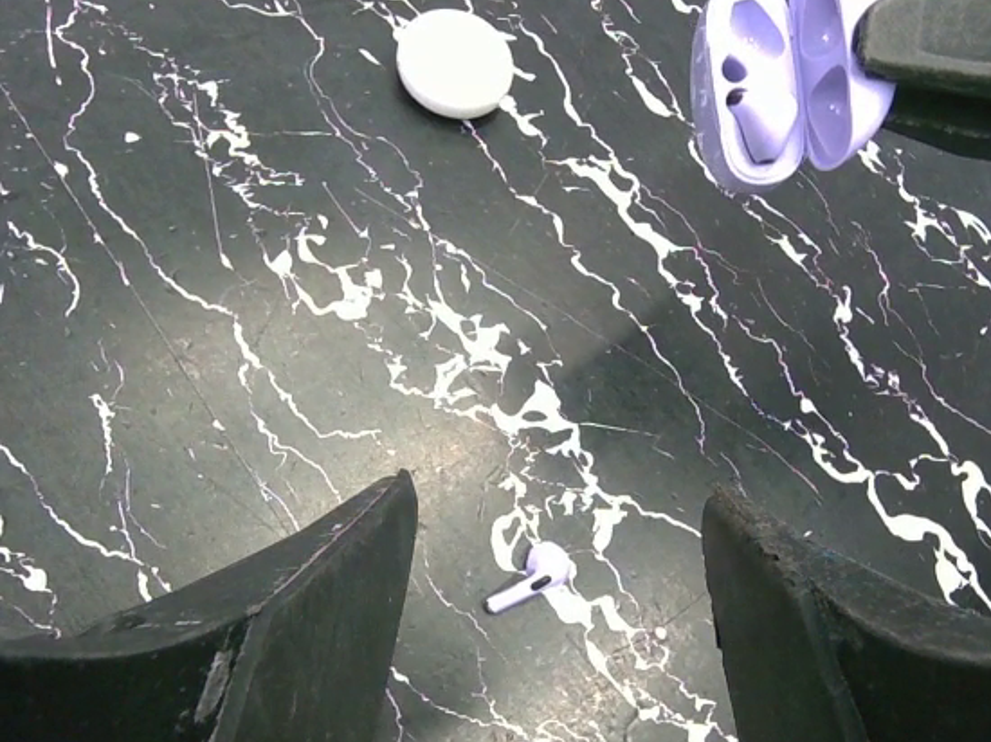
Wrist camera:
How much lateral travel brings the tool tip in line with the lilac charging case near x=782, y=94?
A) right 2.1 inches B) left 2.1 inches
A
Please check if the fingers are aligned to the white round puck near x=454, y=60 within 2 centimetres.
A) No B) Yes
A
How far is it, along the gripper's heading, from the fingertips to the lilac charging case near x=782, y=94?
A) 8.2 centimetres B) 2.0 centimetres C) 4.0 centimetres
A
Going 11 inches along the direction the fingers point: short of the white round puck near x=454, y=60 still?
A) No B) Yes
A
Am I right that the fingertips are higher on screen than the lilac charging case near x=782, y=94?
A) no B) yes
A
